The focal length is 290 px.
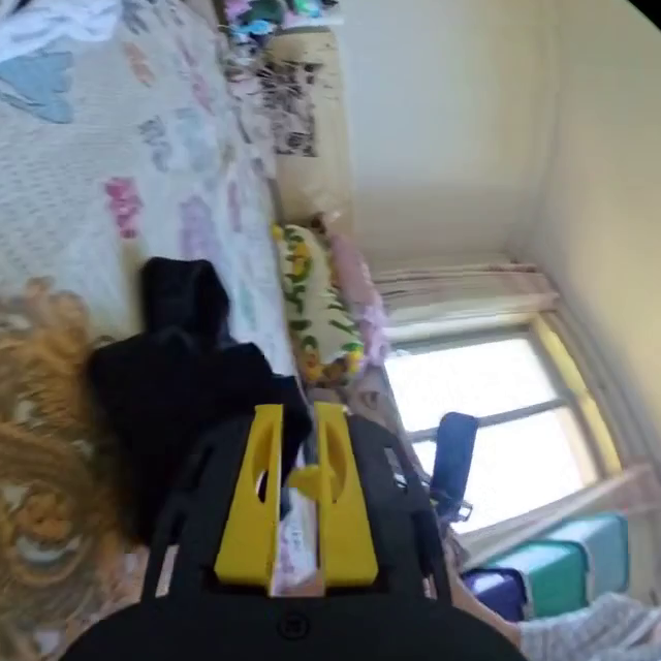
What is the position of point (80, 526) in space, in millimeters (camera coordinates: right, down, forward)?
(-97, 69, 66)

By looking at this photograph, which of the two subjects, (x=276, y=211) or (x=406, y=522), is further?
(x=276, y=211)

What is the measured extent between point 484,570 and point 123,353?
127.7 centimetres

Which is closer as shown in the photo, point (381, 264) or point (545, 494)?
point (545, 494)

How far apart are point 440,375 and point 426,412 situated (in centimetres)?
32.3

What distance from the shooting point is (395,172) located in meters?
1.873

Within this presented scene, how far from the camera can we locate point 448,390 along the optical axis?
1861 mm

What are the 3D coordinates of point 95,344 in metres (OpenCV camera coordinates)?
(-0.111, 0.001, 0.110)

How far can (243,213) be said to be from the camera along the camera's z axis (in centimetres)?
61.2

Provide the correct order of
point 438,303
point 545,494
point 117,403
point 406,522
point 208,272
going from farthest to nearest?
point 438,303 > point 545,494 > point 208,272 > point 117,403 > point 406,522

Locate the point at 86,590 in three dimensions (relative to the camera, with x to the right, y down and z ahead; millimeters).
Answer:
(-92, 91, 52)

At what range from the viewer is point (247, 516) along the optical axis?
63mm

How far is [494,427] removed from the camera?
65.74 inches

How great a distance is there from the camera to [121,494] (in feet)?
0.318

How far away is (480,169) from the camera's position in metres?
1.902

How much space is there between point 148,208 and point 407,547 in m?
0.249

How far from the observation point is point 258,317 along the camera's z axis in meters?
0.550

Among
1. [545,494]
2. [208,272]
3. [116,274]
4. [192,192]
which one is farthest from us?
[545,494]

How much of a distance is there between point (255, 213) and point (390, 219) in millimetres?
1530

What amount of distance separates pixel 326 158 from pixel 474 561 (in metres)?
2.222

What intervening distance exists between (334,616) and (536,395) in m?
2.357

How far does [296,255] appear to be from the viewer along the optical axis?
135.5 cm

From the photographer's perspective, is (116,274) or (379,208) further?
(379,208)
